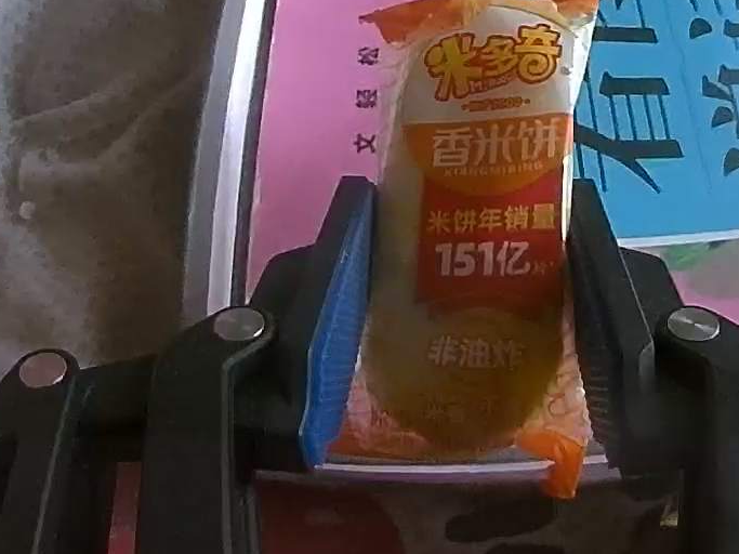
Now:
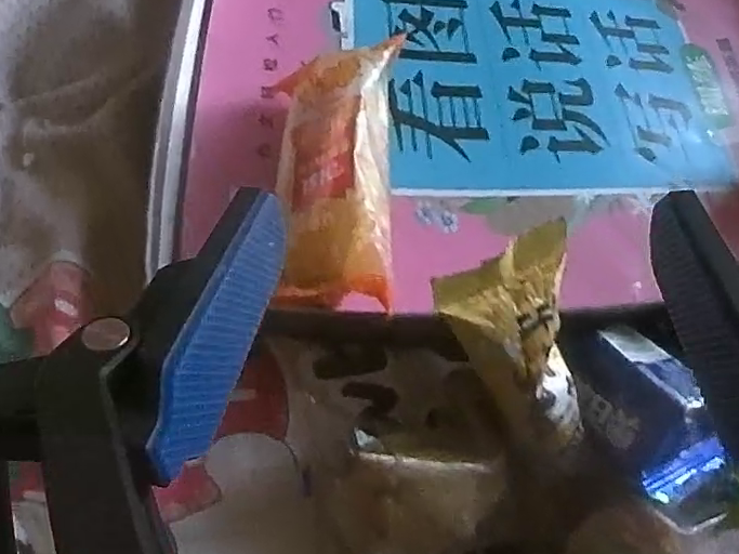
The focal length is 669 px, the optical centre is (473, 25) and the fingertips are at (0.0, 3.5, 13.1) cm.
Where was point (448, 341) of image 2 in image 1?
[640, 483]
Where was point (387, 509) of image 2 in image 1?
out of view
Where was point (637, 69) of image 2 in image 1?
out of view
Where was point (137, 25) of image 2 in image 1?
[172, 5]
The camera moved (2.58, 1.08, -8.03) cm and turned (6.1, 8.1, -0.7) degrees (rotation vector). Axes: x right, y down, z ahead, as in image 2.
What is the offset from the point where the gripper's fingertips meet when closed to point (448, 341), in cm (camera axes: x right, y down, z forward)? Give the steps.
In image 1: (640, 483)
Lens distortion: too large to triangulate
Depth: about 18.8 cm
Right of the camera: about -0.8 cm
Down from the camera: about 9.6 cm
From the fingertips = (right, down, depth) - fingertips = (-0.8, 9.6, 18.8) - (0.0, 3.5, 13.1) = (-0.8, 6.1, 5.7) cm
Between the fingers? no
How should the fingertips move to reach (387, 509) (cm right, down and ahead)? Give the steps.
In image 1: out of view, so can't triangulate
Depth: about 13.7 cm
Right of the camera: about -2.2 cm
Down from the camera: about 12.3 cm
From the fingertips = (right, down, depth) - fingertips = (-2.2, 12.3, 13.7) - (0.0, 3.5, 13.1) = (-2.2, 8.8, 0.6) cm
Between the fingers? no
